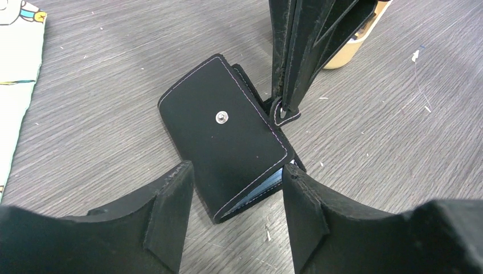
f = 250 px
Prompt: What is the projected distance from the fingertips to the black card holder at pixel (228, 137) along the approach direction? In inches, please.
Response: 1.1 in

